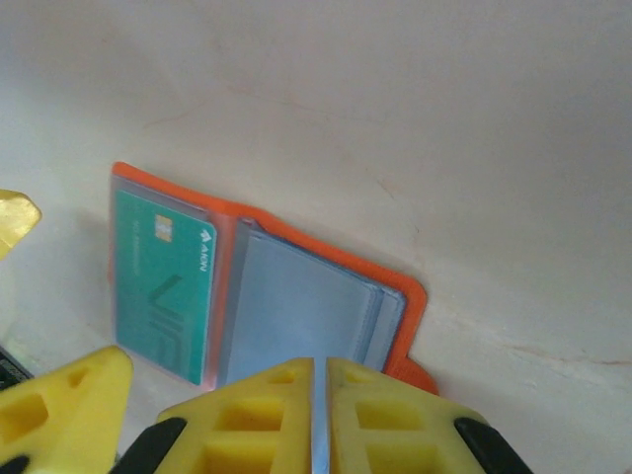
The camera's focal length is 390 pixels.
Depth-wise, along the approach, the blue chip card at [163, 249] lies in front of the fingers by 8.0 centimeters.
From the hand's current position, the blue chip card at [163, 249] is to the left.
